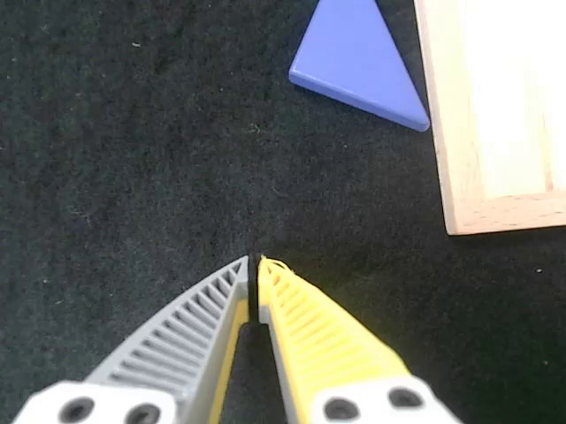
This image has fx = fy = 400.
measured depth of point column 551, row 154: 12.5cm.
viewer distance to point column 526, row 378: 12.3cm.
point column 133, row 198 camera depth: 13.5cm.
